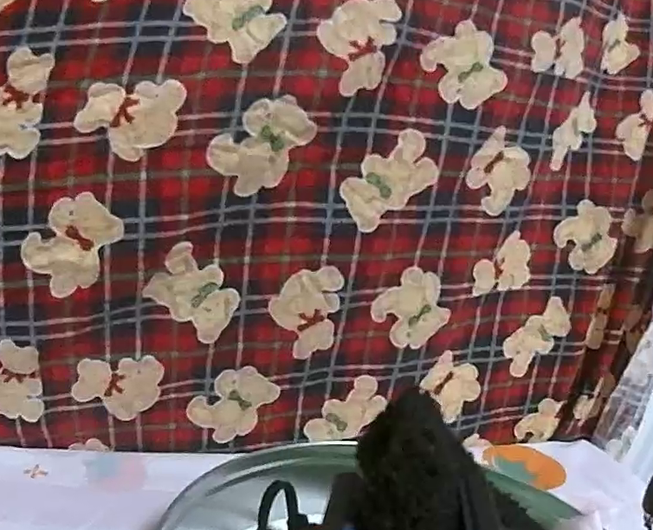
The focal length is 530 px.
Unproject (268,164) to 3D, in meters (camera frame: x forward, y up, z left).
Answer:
(0.373, 0.072, 0.043)

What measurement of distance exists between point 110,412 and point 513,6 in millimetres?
470

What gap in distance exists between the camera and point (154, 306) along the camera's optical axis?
379 millimetres

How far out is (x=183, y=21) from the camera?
0.34 metres

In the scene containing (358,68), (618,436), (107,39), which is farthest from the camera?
(618,436)

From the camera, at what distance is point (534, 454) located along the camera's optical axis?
50.5 centimetres

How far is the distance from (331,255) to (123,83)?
20.4cm

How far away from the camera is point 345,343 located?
442 mm

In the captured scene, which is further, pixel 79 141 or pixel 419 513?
pixel 79 141

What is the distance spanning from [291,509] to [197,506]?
6.3 cm

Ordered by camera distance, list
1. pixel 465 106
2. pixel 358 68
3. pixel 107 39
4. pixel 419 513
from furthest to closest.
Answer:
pixel 465 106 > pixel 358 68 > pixel 107 39 > pixel 419 513

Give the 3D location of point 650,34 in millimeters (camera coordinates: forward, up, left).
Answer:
(459, 270, -332)

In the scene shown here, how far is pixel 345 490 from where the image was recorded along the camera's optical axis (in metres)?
0.10

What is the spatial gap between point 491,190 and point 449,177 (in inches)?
1.90

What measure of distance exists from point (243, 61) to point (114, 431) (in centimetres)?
30.2

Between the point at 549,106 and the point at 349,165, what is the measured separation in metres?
0.20

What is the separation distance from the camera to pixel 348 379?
0.45 m

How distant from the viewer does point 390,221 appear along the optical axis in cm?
41.7

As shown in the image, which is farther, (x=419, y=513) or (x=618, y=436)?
(x=618, y=436)

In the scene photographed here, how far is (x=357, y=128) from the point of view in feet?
1.27

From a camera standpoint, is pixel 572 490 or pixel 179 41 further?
pixel 572 490

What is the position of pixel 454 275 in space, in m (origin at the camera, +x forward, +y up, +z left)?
(0.457, -0.009, -0.112)

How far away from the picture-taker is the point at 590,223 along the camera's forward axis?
1.605 feet
